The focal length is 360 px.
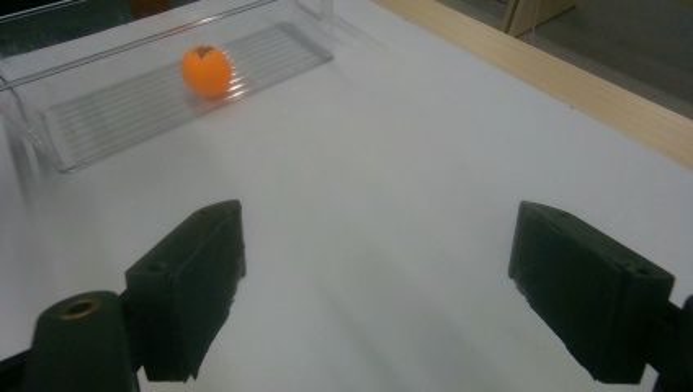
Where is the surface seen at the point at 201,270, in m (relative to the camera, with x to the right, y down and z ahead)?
(-0.025, 0.013, 0.061)

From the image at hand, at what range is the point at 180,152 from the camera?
27.4cm

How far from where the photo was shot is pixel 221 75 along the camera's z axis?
29.3cm

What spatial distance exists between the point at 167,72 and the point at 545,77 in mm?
373

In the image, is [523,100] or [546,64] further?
[546,64]

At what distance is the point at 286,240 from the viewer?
0.741 feet

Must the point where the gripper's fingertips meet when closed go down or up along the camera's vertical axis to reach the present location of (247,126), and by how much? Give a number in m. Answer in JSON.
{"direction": "up", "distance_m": 0.063}

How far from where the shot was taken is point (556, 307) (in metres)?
0.08

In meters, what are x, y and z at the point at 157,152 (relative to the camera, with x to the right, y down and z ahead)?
(-0.146, -0.033, 0.275)

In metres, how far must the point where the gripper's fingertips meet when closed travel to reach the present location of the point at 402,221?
0.12

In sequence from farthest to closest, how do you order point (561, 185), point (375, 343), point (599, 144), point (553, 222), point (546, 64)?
point (546, 64) → point (599, 144) → point (561, 185) → point (375, 343) → point (553, 222)

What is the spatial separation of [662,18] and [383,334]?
94.19 inches

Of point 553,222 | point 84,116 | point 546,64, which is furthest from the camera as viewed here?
point 546,64

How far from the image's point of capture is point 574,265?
7.4cm

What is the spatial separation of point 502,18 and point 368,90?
6.085ft

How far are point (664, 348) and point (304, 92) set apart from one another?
0.30 m

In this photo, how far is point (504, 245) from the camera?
221mm

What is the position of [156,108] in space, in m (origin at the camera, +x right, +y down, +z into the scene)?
(-0.163, -0.075, 0.304)

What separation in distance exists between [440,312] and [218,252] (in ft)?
0.52

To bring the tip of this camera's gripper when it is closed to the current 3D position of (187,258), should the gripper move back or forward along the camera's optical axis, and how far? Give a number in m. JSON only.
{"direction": "back", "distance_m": 0.056}

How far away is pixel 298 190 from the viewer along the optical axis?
0.25m

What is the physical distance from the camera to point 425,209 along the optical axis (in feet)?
0.78

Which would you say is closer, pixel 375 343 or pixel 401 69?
pixel 375 343

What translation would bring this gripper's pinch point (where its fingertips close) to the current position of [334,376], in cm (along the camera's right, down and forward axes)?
(-1.5, 8.4, 6.5)

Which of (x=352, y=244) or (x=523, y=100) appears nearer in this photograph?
(x=352, y=244)

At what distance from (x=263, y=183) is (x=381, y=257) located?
100 mm

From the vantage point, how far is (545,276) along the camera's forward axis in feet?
0.27
